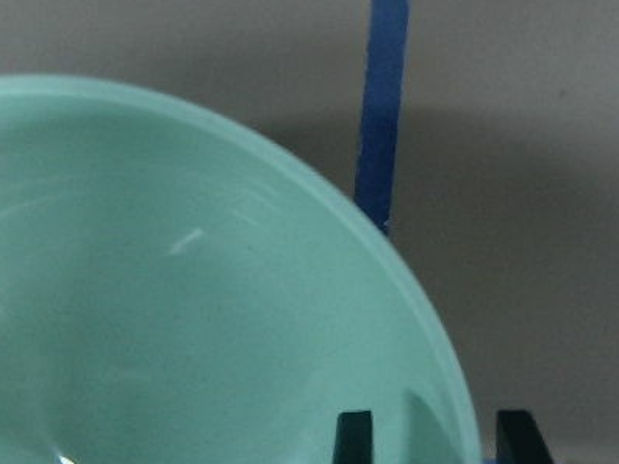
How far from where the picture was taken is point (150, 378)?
18.9cm

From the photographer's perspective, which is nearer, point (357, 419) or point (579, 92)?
point (357, 419)

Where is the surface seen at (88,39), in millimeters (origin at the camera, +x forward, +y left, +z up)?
(189, 56, 49)

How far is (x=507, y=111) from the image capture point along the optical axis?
181 mm

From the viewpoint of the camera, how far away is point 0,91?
0.447 ft

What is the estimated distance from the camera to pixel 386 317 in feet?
0.545

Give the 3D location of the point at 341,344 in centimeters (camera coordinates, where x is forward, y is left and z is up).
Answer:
(17.8, -0.8, -2.7)

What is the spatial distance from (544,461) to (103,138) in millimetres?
110

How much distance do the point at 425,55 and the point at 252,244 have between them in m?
0.064

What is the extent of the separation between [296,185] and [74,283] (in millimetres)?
61

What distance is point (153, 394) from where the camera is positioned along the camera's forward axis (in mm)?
189

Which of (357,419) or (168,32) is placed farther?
(168,32)

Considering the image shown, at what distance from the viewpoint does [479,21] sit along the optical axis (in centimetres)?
17.8

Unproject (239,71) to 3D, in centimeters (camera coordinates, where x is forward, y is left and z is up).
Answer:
(18.6, 1.8, 4.1)

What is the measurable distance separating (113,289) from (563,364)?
118 millimetres

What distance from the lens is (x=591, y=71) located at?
177 mm

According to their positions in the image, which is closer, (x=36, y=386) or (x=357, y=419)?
(x=357, y=419)

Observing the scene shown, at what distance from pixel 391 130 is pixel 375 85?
12 mm

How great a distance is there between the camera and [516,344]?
19.1 cm

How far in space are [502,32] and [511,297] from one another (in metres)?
0.069

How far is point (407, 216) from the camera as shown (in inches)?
7.42
